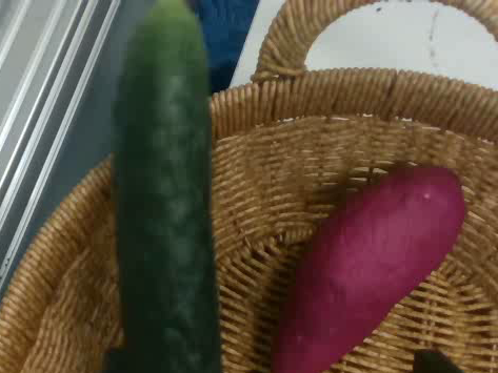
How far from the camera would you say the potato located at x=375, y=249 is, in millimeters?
Depth: 252 mm.
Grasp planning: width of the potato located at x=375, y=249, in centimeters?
Around 4.3 cm, I'd say.
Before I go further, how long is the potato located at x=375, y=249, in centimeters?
10.5 cm end to end.
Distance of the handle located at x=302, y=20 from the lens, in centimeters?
The handle located at x=302, y=20 sits about 24.2 cm away.
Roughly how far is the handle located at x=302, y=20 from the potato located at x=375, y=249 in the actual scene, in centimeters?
Estimated: 9.3 cm.
